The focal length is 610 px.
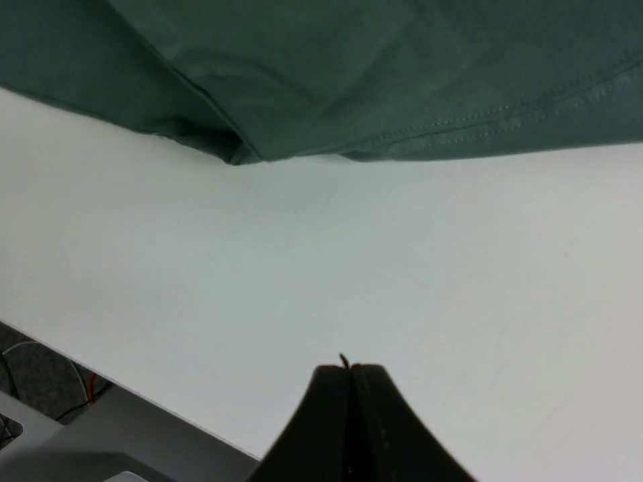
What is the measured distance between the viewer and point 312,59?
246 millimetres

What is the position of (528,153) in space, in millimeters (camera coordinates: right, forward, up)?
(75, 220, 32)

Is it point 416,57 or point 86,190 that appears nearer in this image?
point 416,57

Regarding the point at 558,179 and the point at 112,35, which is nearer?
the point at 558,179

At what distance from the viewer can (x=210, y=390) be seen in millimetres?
275

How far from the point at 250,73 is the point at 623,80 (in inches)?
5.59

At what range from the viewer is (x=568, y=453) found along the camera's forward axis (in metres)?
0.221

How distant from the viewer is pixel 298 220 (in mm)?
258

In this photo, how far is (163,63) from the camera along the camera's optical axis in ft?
0.888

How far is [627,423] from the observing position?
21.3 cm

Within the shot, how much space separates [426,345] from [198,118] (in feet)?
0.448

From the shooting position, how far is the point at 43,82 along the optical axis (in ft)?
0.975

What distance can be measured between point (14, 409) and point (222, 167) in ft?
1.508

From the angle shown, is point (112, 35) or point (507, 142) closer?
point (507, 142)

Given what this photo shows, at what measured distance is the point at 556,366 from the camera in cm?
22.1

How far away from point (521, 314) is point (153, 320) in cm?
16.5

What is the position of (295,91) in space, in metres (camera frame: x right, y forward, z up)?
(-0.011, 0.248, 0.061)

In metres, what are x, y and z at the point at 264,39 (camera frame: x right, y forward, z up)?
(-0.024, 0.254, 0.083)

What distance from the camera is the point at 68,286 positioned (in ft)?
0.996

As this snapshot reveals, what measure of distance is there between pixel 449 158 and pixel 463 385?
8.7 centimetres

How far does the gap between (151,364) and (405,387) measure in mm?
122
